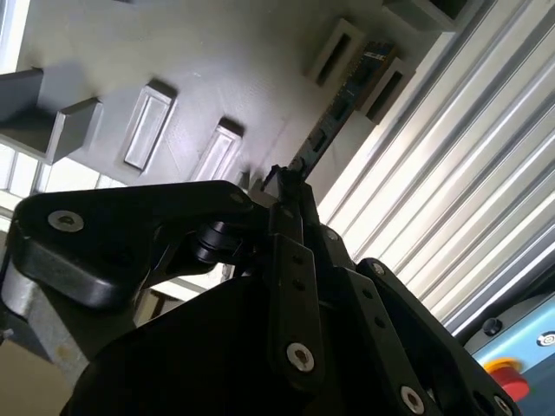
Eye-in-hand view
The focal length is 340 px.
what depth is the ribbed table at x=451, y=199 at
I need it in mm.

Approximately 259 mm.

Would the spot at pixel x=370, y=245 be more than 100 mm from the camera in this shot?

yes

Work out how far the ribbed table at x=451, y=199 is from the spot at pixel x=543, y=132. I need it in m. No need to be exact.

approx 0.07 m

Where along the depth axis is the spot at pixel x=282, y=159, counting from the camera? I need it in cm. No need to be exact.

The camera is 23 cm from the spot at pixel x=282, y=159.

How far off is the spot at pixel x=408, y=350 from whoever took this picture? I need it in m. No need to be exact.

0.09 m from the camera.

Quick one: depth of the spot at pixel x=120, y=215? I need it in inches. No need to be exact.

That's 3 in.

